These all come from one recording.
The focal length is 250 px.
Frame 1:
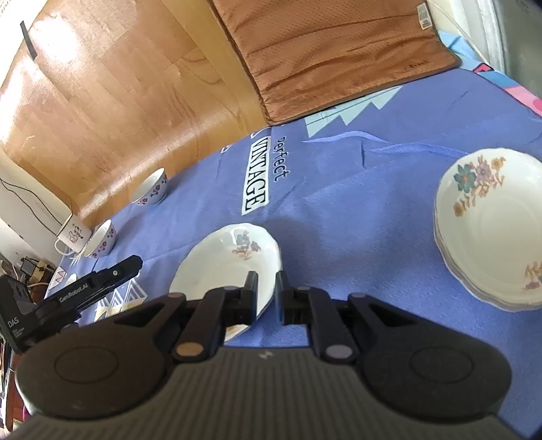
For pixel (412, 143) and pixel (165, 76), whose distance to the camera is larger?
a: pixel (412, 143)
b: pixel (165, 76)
b
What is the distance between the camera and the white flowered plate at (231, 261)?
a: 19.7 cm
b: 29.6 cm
a
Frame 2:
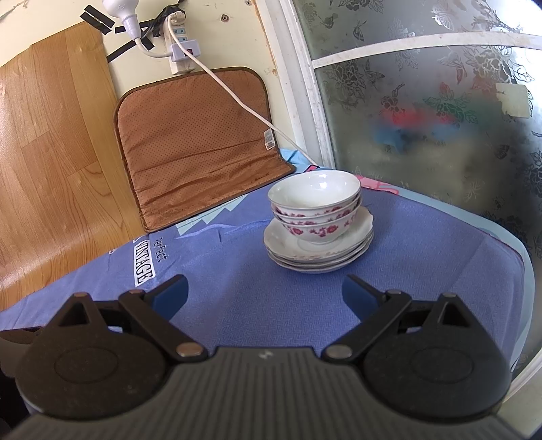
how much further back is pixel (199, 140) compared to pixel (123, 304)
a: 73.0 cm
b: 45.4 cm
b
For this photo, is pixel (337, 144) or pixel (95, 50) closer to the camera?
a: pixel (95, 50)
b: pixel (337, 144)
a
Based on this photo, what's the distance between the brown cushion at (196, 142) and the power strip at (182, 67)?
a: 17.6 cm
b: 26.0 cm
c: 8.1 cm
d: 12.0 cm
a
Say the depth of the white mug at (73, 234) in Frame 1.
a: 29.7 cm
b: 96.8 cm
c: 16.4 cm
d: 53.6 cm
d
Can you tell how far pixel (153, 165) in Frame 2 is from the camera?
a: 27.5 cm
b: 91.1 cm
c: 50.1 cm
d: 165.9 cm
c
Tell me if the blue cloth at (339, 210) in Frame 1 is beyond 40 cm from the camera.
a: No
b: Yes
a
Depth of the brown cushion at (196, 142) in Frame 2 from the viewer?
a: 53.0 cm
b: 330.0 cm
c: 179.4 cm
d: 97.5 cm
a
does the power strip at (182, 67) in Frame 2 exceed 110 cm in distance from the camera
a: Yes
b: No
b
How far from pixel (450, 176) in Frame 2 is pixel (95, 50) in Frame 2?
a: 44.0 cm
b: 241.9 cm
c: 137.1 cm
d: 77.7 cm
d
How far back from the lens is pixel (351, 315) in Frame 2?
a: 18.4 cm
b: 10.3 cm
a
